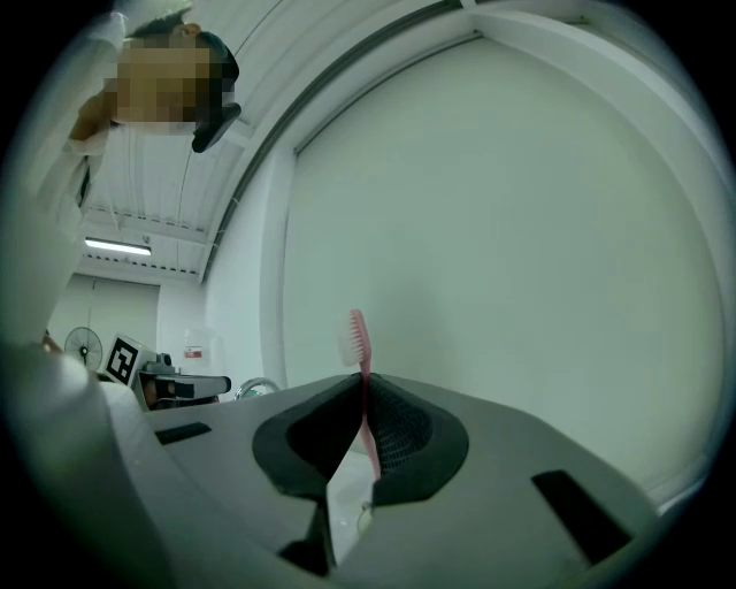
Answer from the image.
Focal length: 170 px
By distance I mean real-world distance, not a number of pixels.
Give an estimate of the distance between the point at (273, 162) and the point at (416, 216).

1139 millimeters

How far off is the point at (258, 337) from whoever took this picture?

661 millimeters

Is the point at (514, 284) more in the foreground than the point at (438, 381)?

yes

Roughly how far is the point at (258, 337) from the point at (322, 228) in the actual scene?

552 millimeters

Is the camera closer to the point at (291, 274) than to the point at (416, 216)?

no

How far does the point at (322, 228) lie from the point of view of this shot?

732 millimeters

